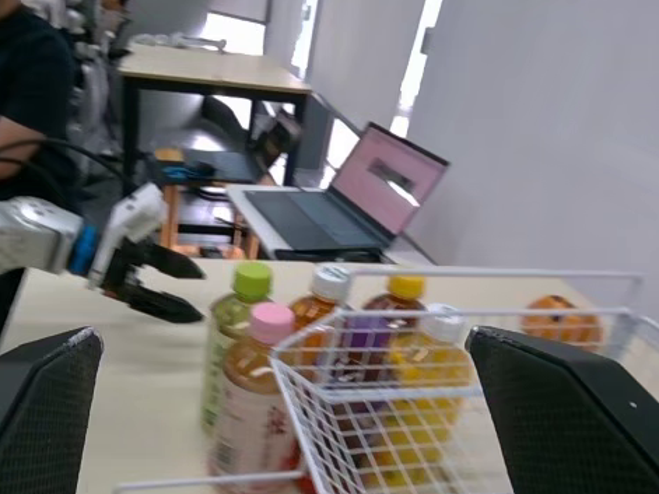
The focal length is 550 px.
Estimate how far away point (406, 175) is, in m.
1.14
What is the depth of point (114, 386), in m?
0.49
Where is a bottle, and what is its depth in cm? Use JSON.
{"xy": [252, 283], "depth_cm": 40.4}
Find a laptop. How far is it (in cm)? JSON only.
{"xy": [389, 175], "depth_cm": 118.2}
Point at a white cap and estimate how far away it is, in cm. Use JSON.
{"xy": [442, 326], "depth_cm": 37.9}
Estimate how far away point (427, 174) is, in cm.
109.6
